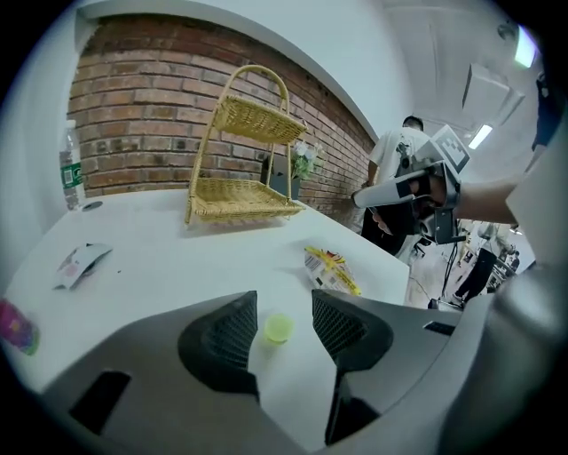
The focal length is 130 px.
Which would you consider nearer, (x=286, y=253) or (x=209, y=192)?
(x=286, y=253)

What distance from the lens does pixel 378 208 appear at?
6.96 inches

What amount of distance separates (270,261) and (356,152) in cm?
143.0

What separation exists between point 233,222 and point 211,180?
18.9 cm

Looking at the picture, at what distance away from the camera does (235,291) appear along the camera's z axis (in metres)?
0.142

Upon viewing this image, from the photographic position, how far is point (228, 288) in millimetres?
142

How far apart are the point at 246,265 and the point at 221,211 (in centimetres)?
8.5

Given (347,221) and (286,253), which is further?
(347,221)

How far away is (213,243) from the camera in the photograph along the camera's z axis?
203 millimetres

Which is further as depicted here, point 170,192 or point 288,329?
point 170,192

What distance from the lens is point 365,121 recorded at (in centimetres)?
81.4

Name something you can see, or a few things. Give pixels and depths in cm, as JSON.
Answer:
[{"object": "yellow-green disc", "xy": [277, 328], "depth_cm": 9.1}]

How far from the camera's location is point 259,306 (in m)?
0.133

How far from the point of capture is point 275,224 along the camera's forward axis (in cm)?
31.8

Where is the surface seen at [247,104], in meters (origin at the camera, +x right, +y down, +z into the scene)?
(-0.054, -0.176, 0.148)

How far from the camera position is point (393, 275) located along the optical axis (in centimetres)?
23.1

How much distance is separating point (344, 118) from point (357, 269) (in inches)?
45.37

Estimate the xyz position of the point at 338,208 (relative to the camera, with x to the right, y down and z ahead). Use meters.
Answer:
(0.590, -0.205, 1.408)
